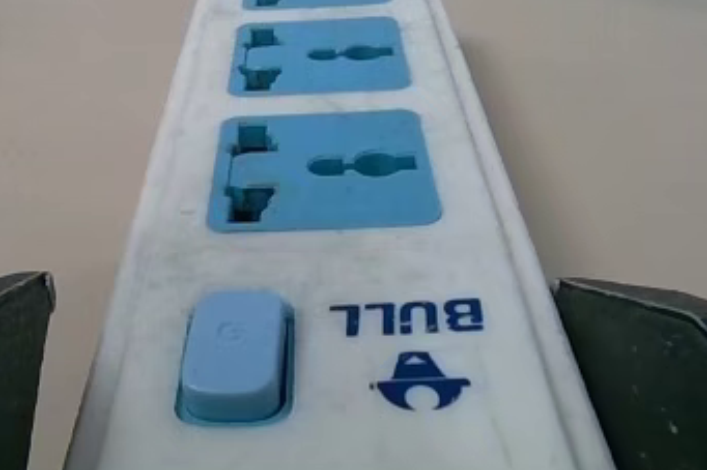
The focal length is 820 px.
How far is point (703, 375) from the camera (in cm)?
7.1
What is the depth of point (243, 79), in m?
0.15
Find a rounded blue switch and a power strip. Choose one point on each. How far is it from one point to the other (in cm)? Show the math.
Rounded blue switch: pixel (235, 359), depth ≈ 8.8 cm
Power strip: pixel (336, 437), depth ≈ 8.3 cm
Gap across the image ≈ 1.3 cm
Depth gap = 8.8 - 8.3 = 0.5 cm
Straight-line distance = √(gap across the image² + depth gap²) = √(1.3² + 0.5²) = 1.4 cm
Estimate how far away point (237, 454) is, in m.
0.08
